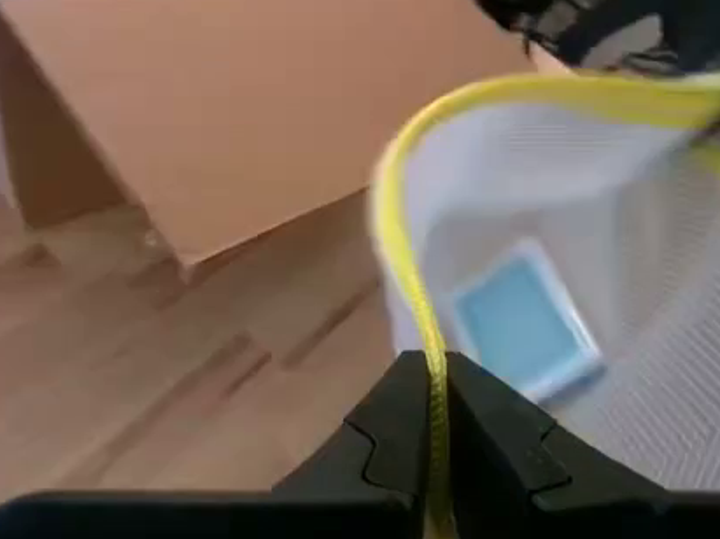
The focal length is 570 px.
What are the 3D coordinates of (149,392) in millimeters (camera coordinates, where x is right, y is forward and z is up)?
(-128, 347, -75)

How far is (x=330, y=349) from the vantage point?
0.408 m

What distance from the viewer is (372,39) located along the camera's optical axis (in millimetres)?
357

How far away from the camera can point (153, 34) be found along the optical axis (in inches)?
11.09

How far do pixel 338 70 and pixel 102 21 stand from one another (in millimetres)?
123

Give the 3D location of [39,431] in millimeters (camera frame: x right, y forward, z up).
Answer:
(-177, 314, -90)

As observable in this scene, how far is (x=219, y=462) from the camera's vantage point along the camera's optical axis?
1.110ft

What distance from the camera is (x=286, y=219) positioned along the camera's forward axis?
251mm

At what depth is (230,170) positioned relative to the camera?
255 mm

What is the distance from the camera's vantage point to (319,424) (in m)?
0.374

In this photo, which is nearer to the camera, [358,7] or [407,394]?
[407,394]

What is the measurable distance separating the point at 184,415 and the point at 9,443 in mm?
91

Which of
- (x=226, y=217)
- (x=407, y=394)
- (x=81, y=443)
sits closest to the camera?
(x=407, y=394)

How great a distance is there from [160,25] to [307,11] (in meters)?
0.094

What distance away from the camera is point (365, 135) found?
30.5 cm

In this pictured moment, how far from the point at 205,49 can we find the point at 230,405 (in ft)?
0.688

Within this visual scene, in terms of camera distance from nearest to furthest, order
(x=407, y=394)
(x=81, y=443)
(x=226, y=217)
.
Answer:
(x=407, y=394), (x=226, y=217), (x=81, y=443)

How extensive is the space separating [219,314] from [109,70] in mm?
181

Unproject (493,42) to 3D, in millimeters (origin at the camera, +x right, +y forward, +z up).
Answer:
(100, 424, 170)

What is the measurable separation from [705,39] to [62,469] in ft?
1.202

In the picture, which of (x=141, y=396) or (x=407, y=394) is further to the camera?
(x=141, y=396)

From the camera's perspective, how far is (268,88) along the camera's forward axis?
29.4cm
